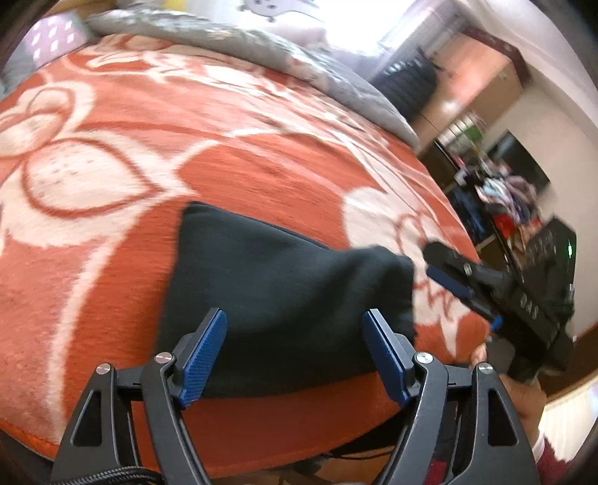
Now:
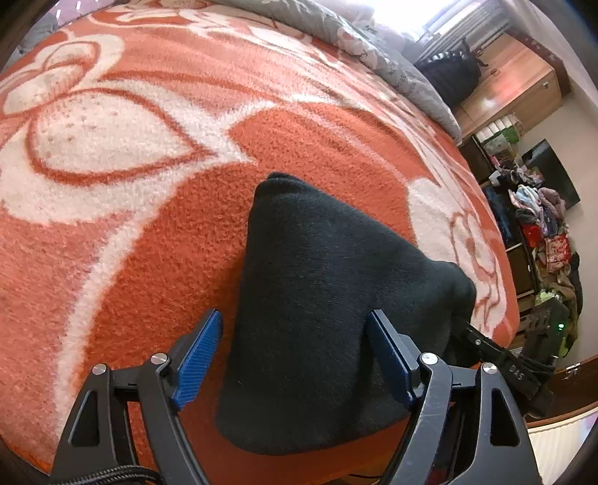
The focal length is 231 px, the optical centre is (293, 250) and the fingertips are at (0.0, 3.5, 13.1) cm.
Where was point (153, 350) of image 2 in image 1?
[122, 330]
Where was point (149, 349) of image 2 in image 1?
[119, 331]
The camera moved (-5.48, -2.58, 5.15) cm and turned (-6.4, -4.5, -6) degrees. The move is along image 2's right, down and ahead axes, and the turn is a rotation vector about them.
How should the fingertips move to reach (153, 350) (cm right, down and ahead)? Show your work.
Match in image 1: (122, 330)
Lens distortion: significant, but it mostly cancels in the depth
Corrected for the turn = (122, 330) rotated by (6.4, 4.5, 6) degrees = (147, 283)
Parallax in y = 283 - 350 = -67 px
Pixels from centre = 283 - 250 = 33 px
Depth = (focal length * move down - pixels from centre * move ahead) / parallax = (231 * (-2.58) - 33 * 5.15) / (-67) = (-595.98 - 169.95) / (-67) = -765.93 / (-67) = 11.4 cm
Right of the camera ≈ -8.7 cm
Down from the camera ≈ 6.2 cm
Offset = (right, down, depth) - fingertips = (-8.7, 6.2, 11.4) - (0.0, 3.5, 13.1) = (-8.7, 2.7, -1.7) cm
Between the fingers? no
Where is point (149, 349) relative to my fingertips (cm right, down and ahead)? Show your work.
Match in image 1: (119, 331)
Lens distortion: significant, but it mostly cancels in the depth
Corrected for the turn = (119, 331) rotated by (6.4, 4.5, 6) degrees = (145, 284)
Parallax in y = 284 - 349 = -65 px
Pixels from centre = 284 - 250 = 34 px
Depth = (focal length * move down - pixels from centre * move ahead) / parallax = (231 * (-2.58) - 34 * 5.15) / (-65) = (-595.98 - 175.1) / (-65) = -771.08 / (-65) = 11.9 cm
Right of the camera ≈ -9.4 cm
Down from the camera ≈ 6.4 cm
Offset = (right, down, depth) - fingertips = (-9.4, 6.4, 11.9) - (0.0, 3.5, 13.1) = (-9.4, 2.9, -1.2) cm
Between the fingers? no
